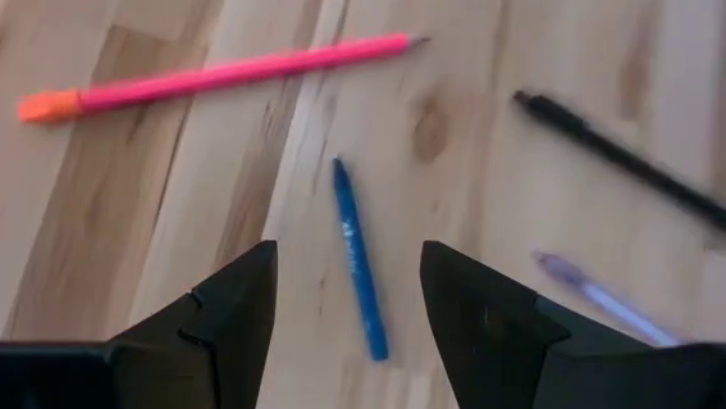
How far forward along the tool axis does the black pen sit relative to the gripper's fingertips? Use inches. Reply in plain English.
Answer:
4.1 in along the approach axis.
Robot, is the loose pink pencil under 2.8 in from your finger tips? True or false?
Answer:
false
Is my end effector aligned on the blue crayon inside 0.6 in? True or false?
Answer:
false
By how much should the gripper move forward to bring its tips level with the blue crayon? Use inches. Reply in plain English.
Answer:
2.4 in more.
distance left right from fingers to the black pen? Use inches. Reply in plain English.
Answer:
Around 5.7 in right.
